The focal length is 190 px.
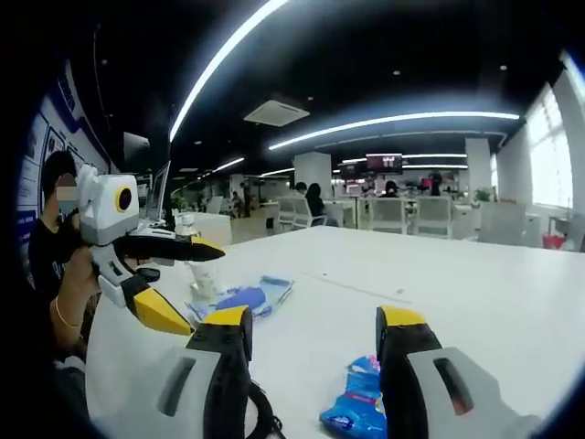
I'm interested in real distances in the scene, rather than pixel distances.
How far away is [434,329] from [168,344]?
0.429m

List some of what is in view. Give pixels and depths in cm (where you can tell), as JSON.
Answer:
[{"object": "tissue pack", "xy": [355, 413]}, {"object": "table", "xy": [475, 293]}, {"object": "cable", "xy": [262, 412]}, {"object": "flat packet", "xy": [245, 296], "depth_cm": 35.9}, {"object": "clear cup", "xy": [202, 274]}]

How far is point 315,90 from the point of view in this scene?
2669 mm

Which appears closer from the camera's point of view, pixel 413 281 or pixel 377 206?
pixel 413 281

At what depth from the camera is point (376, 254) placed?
2.091 feet

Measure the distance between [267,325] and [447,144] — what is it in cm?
601.0

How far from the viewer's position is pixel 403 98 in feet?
8.844

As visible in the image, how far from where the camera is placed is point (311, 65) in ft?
6.498

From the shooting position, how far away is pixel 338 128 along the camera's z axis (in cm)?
408.1

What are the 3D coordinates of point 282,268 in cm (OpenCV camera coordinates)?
(-8.1, 13.2, 55.5)

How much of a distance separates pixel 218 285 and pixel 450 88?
381.3 centimetres

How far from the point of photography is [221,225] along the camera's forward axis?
1.959 meters

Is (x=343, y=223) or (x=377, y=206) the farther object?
(x=343, y=223)

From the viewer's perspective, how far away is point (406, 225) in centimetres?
222.5

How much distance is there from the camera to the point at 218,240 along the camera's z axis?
6.355ft

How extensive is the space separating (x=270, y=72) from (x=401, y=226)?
2771mm

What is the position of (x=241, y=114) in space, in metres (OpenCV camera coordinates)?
(-1.378, -2.177, 3.263)

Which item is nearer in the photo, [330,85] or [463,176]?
[330,85]
